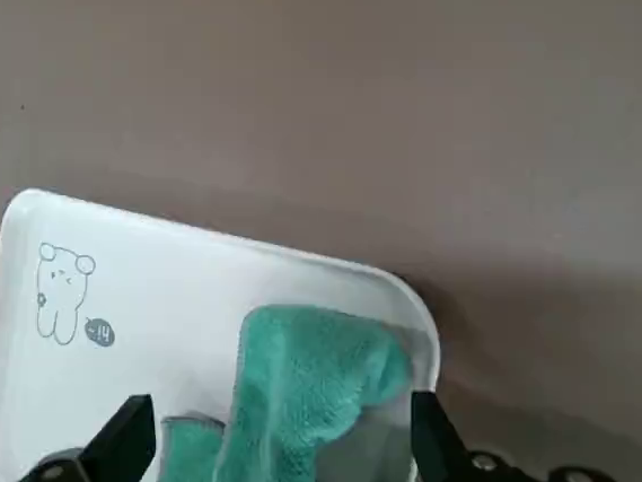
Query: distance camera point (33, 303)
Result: 0.299m
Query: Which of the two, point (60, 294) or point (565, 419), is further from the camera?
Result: point (60, 294)
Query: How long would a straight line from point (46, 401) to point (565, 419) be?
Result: 0.306m
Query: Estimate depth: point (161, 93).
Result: 0.255m
